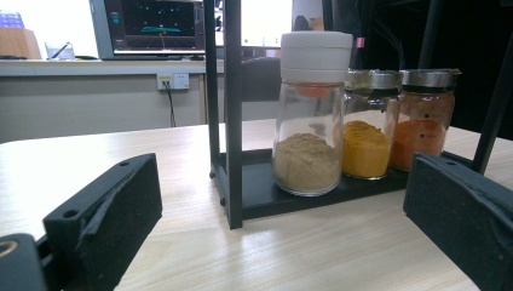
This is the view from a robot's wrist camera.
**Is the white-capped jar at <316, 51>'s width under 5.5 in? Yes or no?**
yes

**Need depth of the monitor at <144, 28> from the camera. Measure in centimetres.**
169.5 cm

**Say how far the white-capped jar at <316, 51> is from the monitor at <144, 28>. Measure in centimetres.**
179.6 cm

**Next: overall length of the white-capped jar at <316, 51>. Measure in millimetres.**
151 mm

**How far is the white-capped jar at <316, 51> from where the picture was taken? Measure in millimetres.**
227 mm

